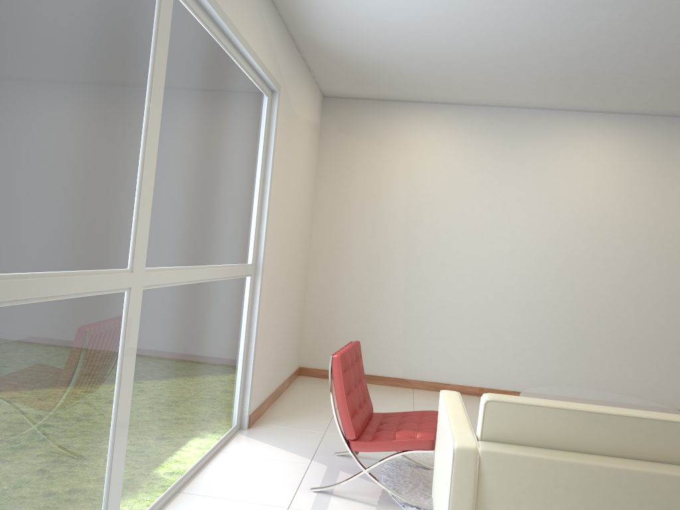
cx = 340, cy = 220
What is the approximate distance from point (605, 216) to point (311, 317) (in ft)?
11.1

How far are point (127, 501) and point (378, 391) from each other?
12.4 feet

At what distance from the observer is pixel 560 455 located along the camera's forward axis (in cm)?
222

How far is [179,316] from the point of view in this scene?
317cm

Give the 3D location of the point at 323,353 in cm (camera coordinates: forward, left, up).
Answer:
(660, 18, -150)

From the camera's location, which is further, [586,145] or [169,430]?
[586,145]

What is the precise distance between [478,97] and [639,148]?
6.00 feet

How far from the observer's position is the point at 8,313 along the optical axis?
1.80m

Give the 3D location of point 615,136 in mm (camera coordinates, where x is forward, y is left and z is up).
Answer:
(6373, -2991, 909)

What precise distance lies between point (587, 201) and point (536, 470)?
4741 mm

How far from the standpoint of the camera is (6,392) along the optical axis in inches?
71.8

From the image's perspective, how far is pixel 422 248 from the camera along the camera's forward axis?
21.5 ft

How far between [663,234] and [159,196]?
552 cm

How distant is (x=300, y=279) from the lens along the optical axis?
627 cm

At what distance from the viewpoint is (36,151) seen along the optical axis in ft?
6.14

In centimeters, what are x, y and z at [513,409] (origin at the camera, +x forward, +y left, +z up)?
(227, -67, -73)

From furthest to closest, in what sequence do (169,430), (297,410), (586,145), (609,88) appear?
(586,145) > (609,88) > (297,410) > (169,430)

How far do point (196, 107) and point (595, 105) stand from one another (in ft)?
15.2

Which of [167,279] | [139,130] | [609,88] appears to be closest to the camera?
[139,130]

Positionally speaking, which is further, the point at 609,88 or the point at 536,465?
the point at 609,88

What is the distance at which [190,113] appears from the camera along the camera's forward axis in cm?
310

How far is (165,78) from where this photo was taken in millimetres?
2760

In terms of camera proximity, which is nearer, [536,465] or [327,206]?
[536,465]
